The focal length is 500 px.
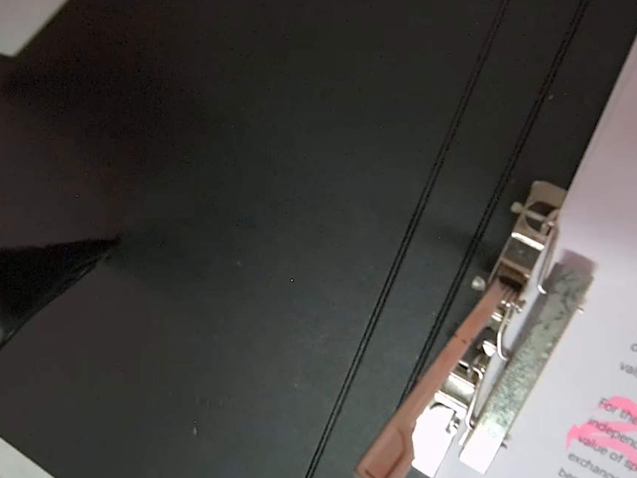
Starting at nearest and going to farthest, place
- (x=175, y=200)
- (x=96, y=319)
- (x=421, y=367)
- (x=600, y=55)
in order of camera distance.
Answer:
(x=600, y=55) < (x=421, y=367) < (x=175, y=200) < (x=96, y=319)

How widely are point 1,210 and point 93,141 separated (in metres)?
0.062

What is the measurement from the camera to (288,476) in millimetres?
198

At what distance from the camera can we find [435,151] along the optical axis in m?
0.157

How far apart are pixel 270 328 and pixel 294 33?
99 millimetres

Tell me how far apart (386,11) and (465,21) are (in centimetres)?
2.5

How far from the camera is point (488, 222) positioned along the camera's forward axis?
155mm

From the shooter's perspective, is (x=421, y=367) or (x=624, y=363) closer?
(x=624, y=363)

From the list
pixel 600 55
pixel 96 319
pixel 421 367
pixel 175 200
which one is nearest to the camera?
pixel 600 55

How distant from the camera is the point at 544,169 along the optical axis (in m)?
0.147

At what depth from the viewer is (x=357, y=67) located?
16.1 cm

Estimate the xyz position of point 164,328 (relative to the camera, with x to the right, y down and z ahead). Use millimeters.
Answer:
(-63, 34, 208)

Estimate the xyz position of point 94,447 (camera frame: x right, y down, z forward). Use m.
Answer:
(-0.102, 0.089, 0.234)

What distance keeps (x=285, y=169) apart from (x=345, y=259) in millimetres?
36

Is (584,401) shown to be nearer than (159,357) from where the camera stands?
Yes

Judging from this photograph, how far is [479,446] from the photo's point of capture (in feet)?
0.550

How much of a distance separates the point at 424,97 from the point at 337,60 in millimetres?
31

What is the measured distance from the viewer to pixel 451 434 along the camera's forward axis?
17.1 centimetres

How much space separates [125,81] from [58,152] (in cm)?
4.5

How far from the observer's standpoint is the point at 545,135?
14.5cm

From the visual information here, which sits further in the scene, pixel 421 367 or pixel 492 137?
pixel 421 367

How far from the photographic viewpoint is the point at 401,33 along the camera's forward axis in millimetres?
155

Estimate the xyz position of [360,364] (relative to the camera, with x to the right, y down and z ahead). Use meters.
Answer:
(0.015, 0.042, 0.179)
